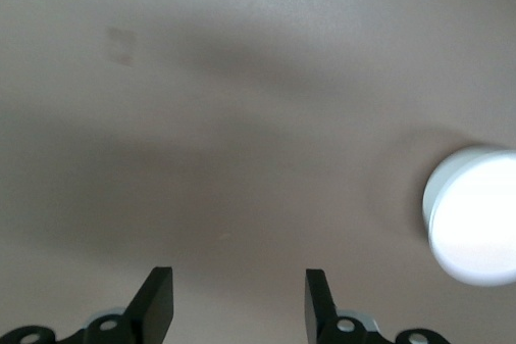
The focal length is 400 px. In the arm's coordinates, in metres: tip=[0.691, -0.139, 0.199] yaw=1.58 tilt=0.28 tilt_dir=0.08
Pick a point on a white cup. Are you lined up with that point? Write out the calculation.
White cup: pixel (497, 214)
Where the gripper would land: (246, 125)
Error right in the image ≈ 0.219 m
Error up in the image ≈ -0.074 m
Image right, in the arm's axes = (cos(yaw), sin(yaw)) = (cos(1.58), sin(1.58)) = (-0.009, 1.000)
Image up, in the arm's axes = (-sin(yaw), cos(yaw)) = (-1.000, -0.009)
Move = error right · image right + error up · image up = 0.219 · (-0.009, 1.000) + (-0.074) · (-1.000, -0.009) = (0.072, 0.220) m
New position = tip + move = (0.691, -0.139) + (0.072, 0.220) = (0.763, 0.081) m
Length of the move = √(0.072² + 0.220²) = 0.231 m
Lined up (within 0.02 m)? 0.231 ≥ 0.02, so no
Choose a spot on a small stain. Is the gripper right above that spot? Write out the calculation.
Small stain: pixel (119, 45)
Where the gripper would land: (246, 125)
Error right in the image ≈ -0.104 m
Error up in the image ≈ 0.073 m
Image right, in the arm's axes = (cos(yaw), sin(yaw)) = (cos(1.58), sin(1.58)) = (-0.009, 1.000)
Image up, in the arm's axes = (-sin(yaw), cos(yaw)) = (-1.000, -0.009)
Move = error right · image right + error up · image up = -0.104 · (-0.009, 1.000) + 0.073 · (-1.000, -0.009) = (-0.072, -0.105) m
New position = tip + move = (0.691, -0.139) + (-0.072, -0.105) = (0.619, -0.244) m
Length of the move = √((-0.072)² + (-0.105)²) = 0.127 m
Lined up (within 0.02 m)? 0.127 ≥ 0.02, so no
